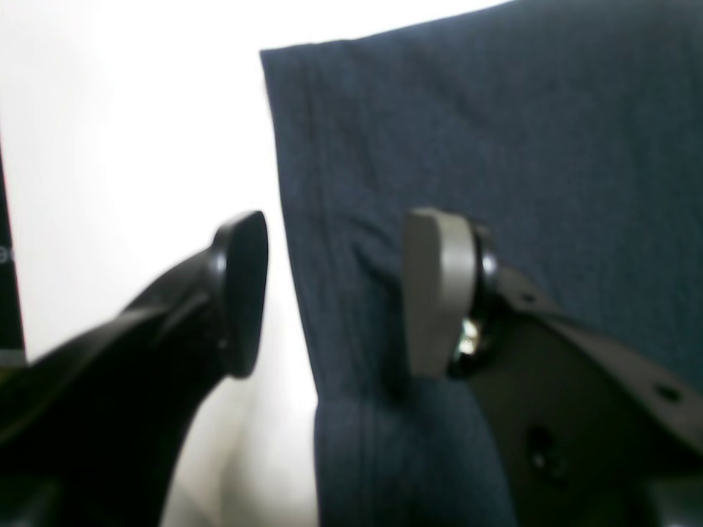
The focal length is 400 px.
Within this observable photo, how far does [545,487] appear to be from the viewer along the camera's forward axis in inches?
2.83

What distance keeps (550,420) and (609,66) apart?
134mm

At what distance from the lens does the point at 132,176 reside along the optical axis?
176mm

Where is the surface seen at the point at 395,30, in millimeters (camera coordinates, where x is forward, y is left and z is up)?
(152, -17, 89)

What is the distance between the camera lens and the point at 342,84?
155mm

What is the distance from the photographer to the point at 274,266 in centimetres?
16.7

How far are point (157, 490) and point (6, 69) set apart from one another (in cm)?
21.7

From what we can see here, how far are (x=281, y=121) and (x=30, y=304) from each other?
0.15 meters

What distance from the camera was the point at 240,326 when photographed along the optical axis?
3.65 inches

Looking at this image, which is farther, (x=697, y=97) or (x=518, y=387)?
(x=697, y=97)

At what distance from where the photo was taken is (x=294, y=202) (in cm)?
16.3

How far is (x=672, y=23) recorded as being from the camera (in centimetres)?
13.9

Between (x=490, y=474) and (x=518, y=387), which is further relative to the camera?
(x=490, y=474)

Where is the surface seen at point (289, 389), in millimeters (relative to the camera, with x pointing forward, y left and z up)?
(170, 27, -54)

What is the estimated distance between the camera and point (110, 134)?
0.580ft

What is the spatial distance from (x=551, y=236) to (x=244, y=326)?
11.9 cm

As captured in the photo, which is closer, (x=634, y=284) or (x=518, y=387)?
(x=518, y=387)

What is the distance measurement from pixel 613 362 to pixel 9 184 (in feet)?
0.82

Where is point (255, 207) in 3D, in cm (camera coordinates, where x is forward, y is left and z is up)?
(16.7, 4.1, 2.3)

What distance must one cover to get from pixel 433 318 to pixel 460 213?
79mm

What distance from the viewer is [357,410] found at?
0.545ft
